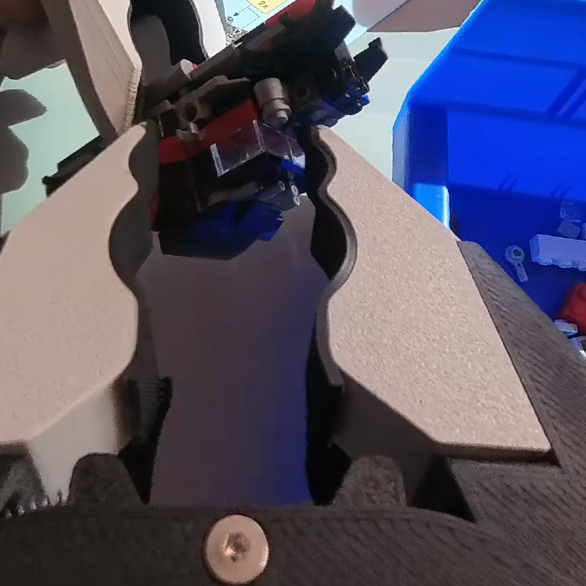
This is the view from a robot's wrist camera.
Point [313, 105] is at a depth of 5.4 inches.
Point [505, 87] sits 7.8 inches from the camera.
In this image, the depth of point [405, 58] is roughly 10.9 inches.
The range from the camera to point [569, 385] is 3.1 inches.
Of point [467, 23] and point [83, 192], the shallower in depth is point [83, 192].
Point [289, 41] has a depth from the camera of 5.2 inches.
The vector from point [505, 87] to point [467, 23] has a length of 1.3 inches.
